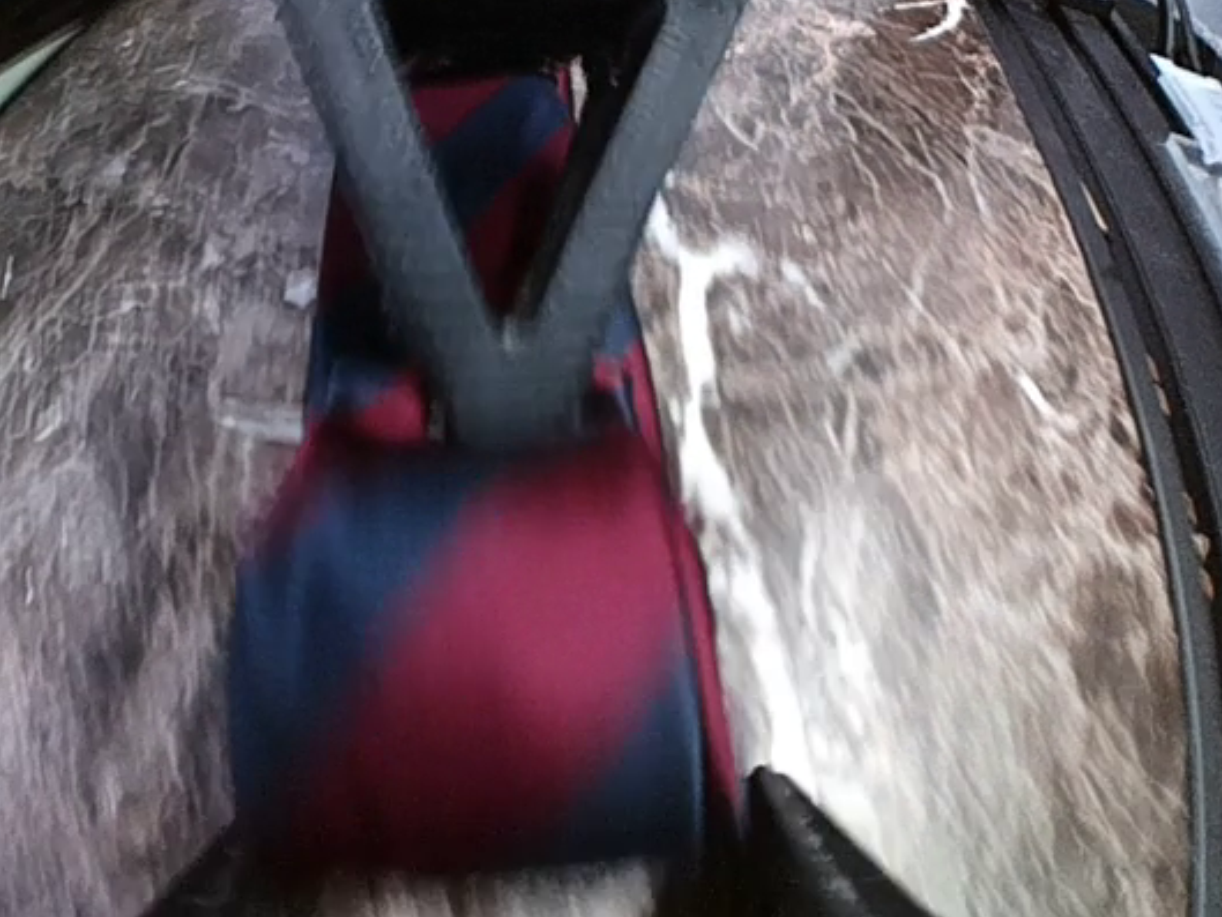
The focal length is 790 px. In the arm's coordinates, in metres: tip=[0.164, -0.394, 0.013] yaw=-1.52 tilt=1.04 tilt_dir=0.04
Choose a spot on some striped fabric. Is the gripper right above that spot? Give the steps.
Striped fabric: pixel (472, 659)
Spot straight below the gripper: (530, 822)
Offset right in the image ≈ -0.005 m
Offset up in the image ≈ 0.015 m
Image right, in the arm's axes = (cos(yaw), sin(yaw)) = (cos(-1.52), sin(-1.52)) = (0.051, -0.999)
Image up, in the arm's axes = (-sin(yaw), cos(yaw)) = (0.999, 0.051)
Move = offset right × image right + offset up × image up = -0.005 × (0.051, -0.999) + 0.015 × (0.999, 0.051) = (0.015, 0.006) m
Target = tip + move = (0.164, -0.394) + (0.015, 0.006) = (0.179, -0.388) m
Length of the move = √(0.015² + 0.006²) = 0.016 m
Lined up (within 0.02 m)? 0.016 < 0.02, so yes
